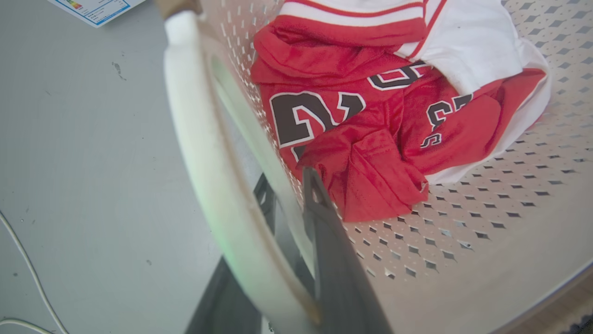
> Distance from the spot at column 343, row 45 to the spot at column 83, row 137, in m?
The estimated distance from the spot at column 343, row 45 to the spot at column 83, row 137 is 0.525 meters.
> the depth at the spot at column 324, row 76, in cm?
The spot at column 324, row 76 is at a depth of 19.7 centimeters.
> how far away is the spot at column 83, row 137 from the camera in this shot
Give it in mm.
Seen from the camera, the spot at column 83, row 137 lies at a depth of 434 millimeters.
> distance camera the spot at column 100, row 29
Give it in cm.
The spot at column 100, row 29 has a depth from the camera of 41.4 centimeters.
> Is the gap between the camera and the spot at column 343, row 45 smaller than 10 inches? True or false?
True.
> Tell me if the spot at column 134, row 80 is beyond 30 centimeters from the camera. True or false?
True.
